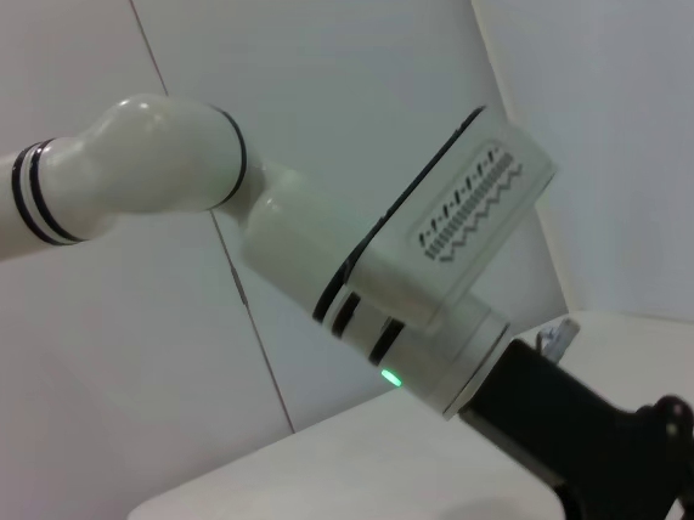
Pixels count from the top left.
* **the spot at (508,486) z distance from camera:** 619 mm
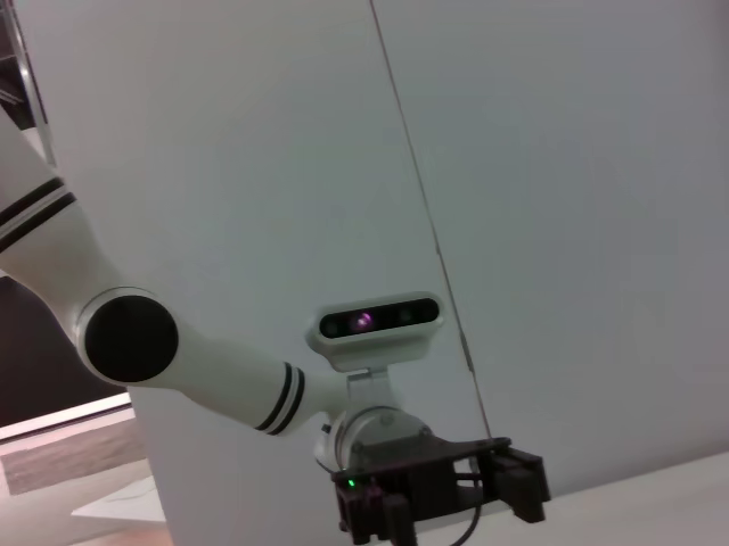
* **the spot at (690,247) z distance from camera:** 836 mm
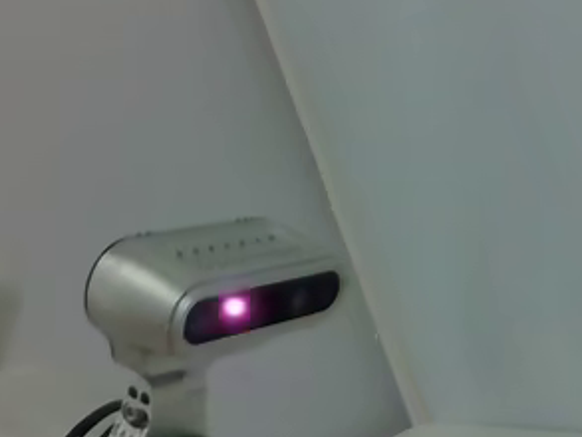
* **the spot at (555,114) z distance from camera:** 816 mm
